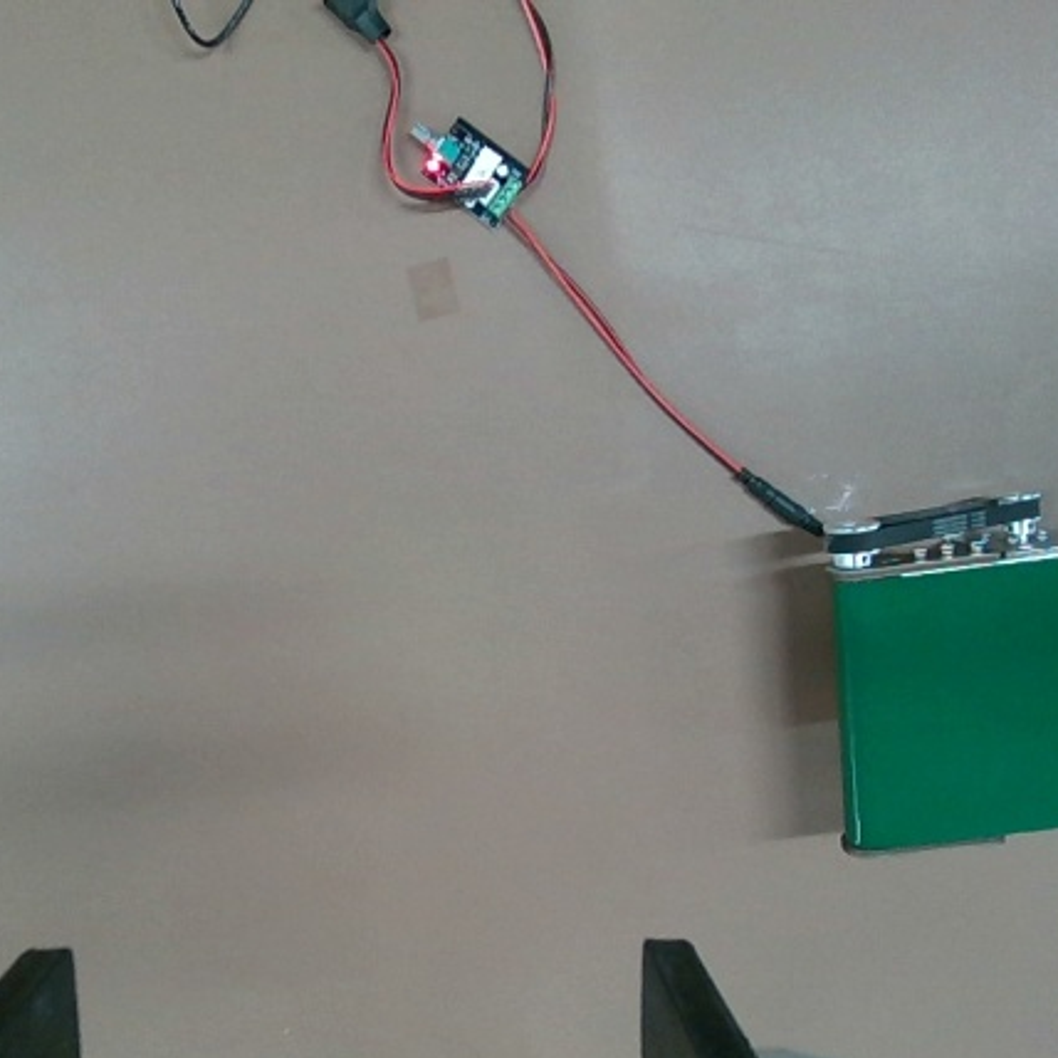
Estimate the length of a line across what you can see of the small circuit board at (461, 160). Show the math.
True size ≈ 6.4 cm
Opposite edges: (418, 127), (514, 202)
Size in the image = √((514 - 418)² + (202 - 127)²) = 122 px
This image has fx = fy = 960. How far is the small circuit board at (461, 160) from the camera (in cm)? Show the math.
Distance = focal length · true size / size in the image = 960 · 6.4 / 122 = 50.4 cm
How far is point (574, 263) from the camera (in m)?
0.52
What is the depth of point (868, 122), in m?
0.50
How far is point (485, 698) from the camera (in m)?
0.57
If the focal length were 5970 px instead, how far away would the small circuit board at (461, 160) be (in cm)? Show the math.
Distance = focal length · true size / size in the image = 5970 · 6.4 / 122 = 313.2 cm
